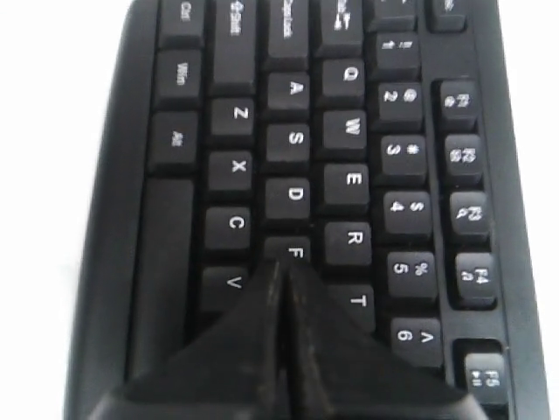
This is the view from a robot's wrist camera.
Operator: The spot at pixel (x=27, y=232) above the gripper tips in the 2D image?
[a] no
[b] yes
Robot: [b]
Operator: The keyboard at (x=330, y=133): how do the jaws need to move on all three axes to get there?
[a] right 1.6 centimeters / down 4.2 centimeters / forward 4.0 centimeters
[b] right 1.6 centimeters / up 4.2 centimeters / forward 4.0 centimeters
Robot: [b]
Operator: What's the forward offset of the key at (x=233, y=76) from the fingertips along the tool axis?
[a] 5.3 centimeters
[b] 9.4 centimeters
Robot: [a]
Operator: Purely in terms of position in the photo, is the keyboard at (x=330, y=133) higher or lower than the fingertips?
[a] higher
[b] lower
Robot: [a]
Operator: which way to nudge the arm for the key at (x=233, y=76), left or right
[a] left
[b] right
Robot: [a]
